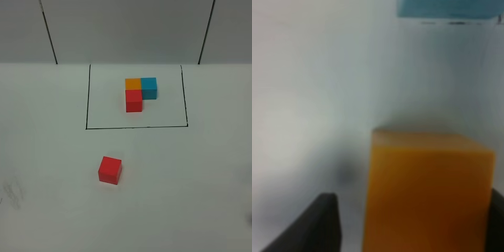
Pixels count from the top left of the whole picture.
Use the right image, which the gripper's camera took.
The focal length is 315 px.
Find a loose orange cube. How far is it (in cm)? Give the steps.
Pixel: (429, 183)
Edges: (368, 190), (490, 198)
Apparent span = sqrt((490 - 368)^2 + (198 - 190)^2) = 122 px
Physical span: about 3.9 cm
Distance = focal length * physical span / apparent span = 315 * 3.9 / 122 = 10.1 cm
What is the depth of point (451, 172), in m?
0.099
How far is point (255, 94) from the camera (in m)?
0.121
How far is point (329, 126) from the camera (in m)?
0.125
